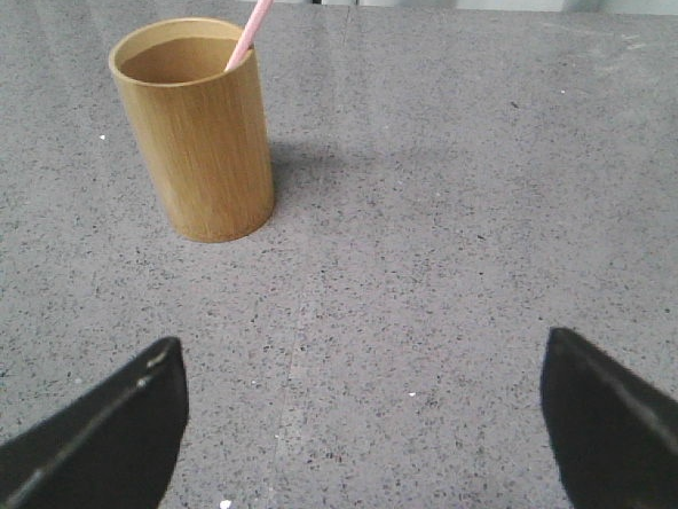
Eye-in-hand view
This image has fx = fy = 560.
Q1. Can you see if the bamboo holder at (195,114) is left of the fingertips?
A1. yes

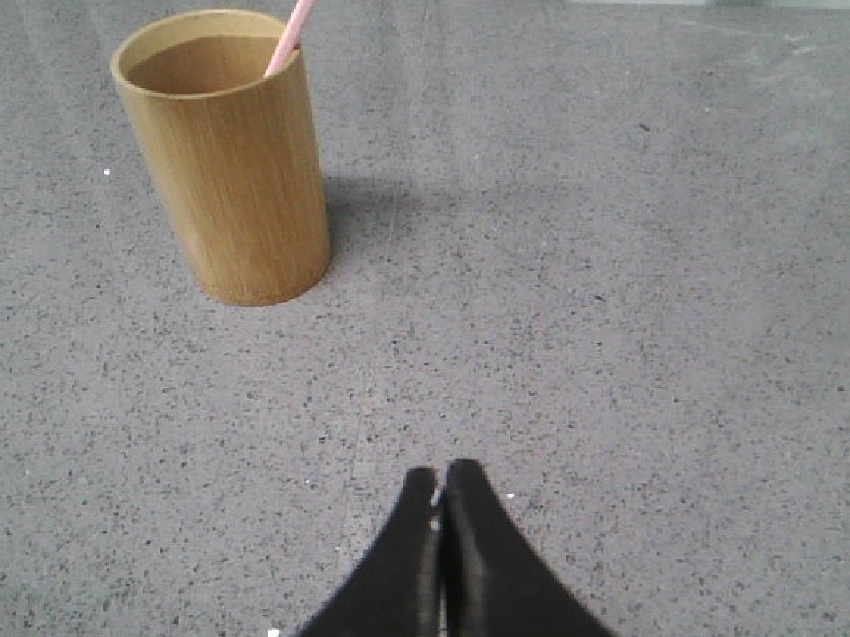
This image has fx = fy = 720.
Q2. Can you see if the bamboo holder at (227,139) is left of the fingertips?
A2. yes

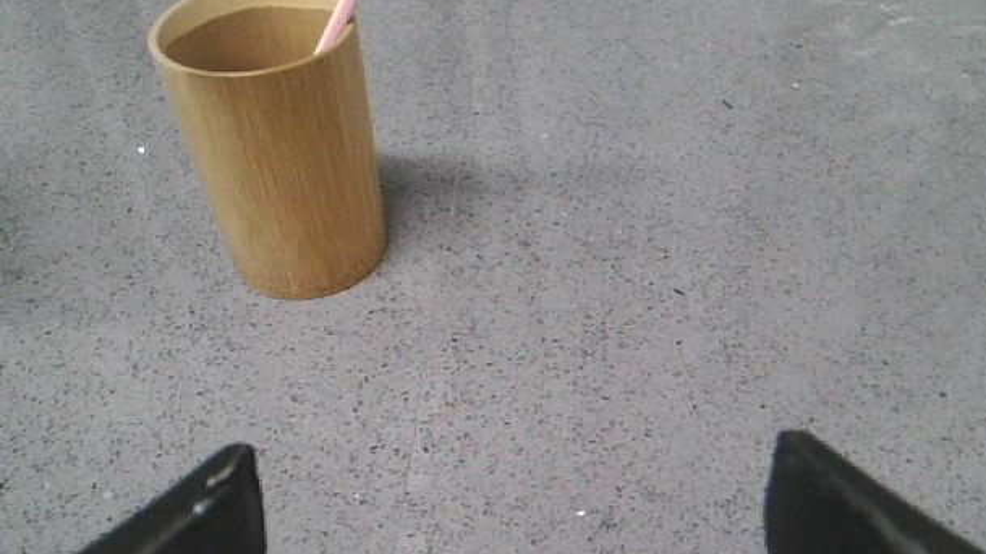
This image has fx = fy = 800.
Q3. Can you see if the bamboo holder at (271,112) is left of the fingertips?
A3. yes

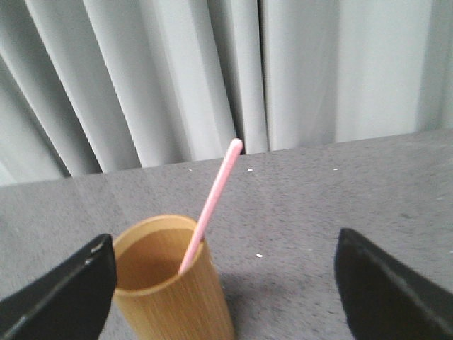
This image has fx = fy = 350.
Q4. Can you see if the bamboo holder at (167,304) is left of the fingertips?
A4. yes

